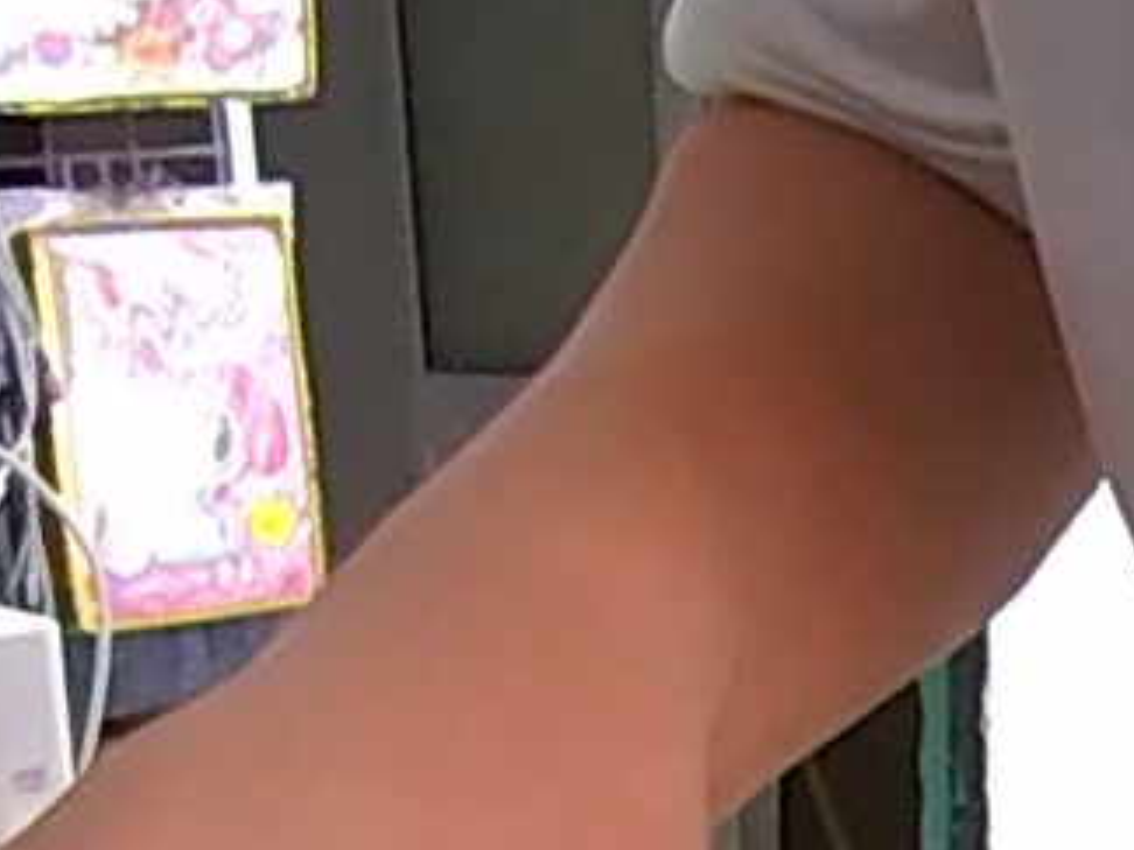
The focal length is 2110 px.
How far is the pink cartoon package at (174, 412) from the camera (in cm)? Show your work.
Endpoints: (153, 203), (200, 626)
Real size ≈ 24.1 cm
Apparent size = √((200 - 153)² + (626 - 203)²) = 426 px
Depth = focal length · real size / apparent size = 2110 · 24.1 / 426 = 119.4 cm
